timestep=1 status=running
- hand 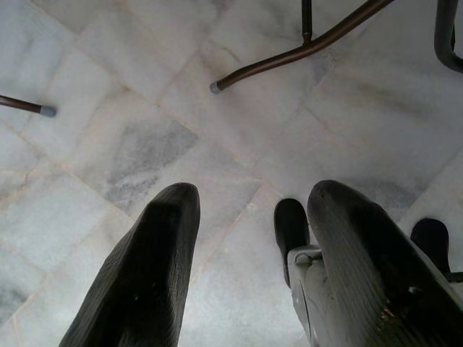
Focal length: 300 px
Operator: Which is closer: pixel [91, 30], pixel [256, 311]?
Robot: pixel [256, 311]
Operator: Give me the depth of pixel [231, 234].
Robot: around 674 millimeters
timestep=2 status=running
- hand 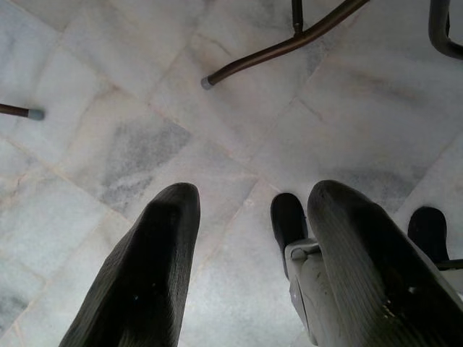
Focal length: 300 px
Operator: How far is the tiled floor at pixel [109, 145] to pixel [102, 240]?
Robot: around 230 millimeters
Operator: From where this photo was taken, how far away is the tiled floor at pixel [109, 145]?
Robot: around 703 millimeters
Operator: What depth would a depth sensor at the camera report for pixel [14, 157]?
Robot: around 725 millimeters
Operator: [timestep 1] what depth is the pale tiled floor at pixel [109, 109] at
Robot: around 727 millimeters
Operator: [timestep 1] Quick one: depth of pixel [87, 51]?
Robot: around 751 millimeters
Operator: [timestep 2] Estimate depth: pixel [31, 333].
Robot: around 702 millimeters
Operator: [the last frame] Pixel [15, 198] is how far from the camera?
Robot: around 720 millimeters
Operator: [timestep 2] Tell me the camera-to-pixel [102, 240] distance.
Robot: around 696 millimeters
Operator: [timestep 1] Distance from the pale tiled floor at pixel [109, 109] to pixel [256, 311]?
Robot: around 593 millimeters
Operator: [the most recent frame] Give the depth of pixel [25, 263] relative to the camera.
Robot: around 711 millimeters
